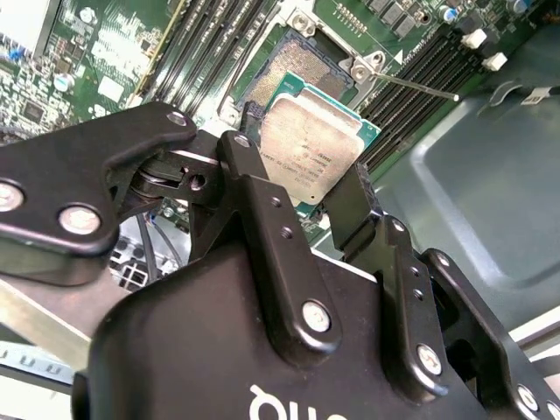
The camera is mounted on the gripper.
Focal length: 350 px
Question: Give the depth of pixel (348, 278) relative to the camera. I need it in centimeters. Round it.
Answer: 9 cm

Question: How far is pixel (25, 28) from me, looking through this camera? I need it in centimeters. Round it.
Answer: 19 cm

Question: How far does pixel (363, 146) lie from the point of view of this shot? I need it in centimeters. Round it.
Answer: 15 cm

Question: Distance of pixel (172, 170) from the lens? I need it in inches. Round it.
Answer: 4 in

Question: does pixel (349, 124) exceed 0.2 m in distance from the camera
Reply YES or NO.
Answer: NO

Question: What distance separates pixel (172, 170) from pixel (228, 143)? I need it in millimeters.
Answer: 19 mm

